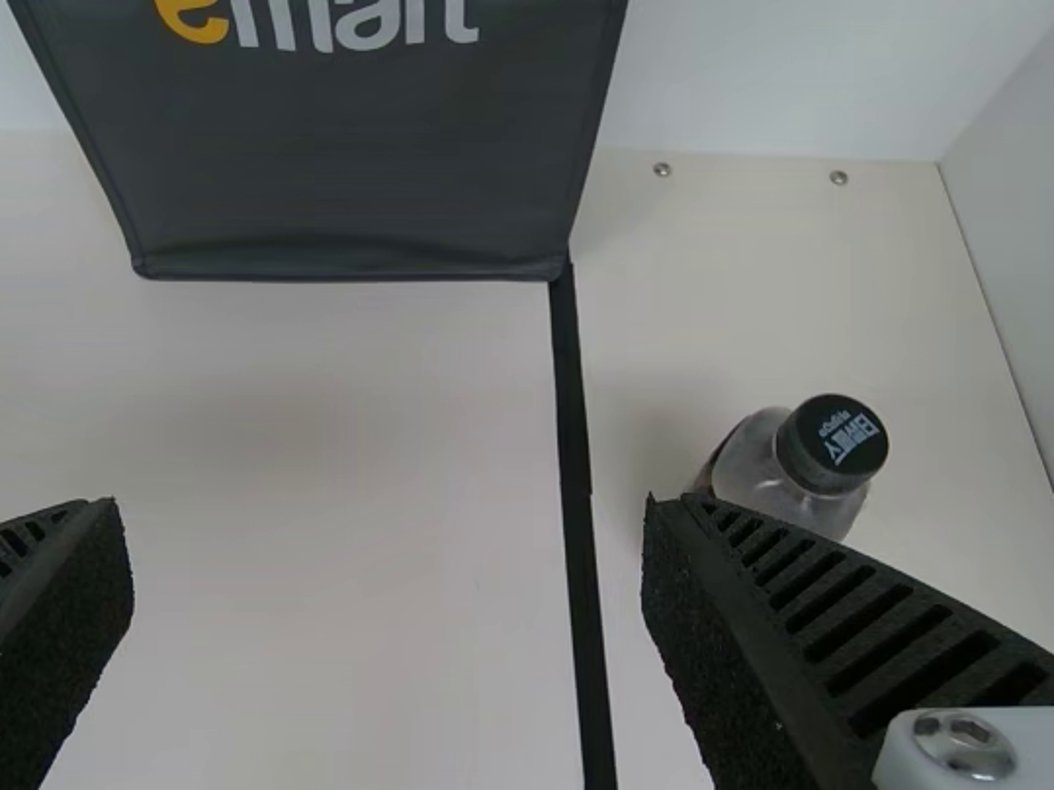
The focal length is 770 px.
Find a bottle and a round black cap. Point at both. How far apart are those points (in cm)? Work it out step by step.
Bottle: pixel (802, 464), depth ≈ 30.8 cm
Round black cap: pixel (834, 440), depth ≈ 30.7 cm
Gap in the image plane ≈ 1.6 cm
Depth gap = 30.8 − 30.7 = 0.1 cm
Total distance = √(gap in the image plane² + depth gap²) = √(1.6² + 0.1²) = 1.6 cm
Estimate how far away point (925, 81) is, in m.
0.54
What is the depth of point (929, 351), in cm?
53.4
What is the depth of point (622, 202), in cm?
57.7
